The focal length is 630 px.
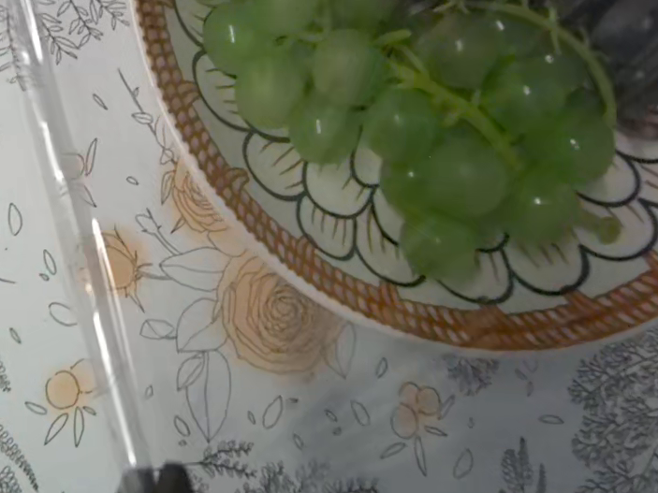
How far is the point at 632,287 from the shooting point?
207mm

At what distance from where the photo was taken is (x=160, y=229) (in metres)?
0.190

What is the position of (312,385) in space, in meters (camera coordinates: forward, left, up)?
(0.211, 0.008, -0.040)

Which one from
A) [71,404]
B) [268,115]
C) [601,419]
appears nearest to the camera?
[268,115]

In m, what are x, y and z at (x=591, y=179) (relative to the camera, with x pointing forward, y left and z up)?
(0.191, -0.065, 0.018)

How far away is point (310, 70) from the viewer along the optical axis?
0.163 meters

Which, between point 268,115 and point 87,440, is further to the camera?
point 87,440

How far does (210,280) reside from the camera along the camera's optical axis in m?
0.197

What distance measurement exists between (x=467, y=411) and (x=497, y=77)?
0.103 m

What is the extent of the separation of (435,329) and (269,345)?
51 millimetres

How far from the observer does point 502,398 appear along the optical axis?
0.234 m

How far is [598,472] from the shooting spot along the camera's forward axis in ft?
0.814

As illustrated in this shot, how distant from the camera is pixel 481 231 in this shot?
186mm

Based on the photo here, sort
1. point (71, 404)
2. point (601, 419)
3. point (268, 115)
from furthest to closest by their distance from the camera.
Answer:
1. point (601, 419)
2. point (71, 404)
3. point (268, 115)

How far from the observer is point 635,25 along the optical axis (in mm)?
183

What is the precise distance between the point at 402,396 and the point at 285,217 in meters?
0.076

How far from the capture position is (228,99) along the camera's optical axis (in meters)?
0.170

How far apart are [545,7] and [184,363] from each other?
0.135 metres

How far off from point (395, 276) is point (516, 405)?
0.076 meters

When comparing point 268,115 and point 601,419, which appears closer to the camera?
point 268,115

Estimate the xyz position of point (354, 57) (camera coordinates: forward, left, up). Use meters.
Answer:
(0.163, -0.006, 0.045)

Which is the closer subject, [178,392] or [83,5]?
[83,5]

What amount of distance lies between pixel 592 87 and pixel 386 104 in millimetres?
56
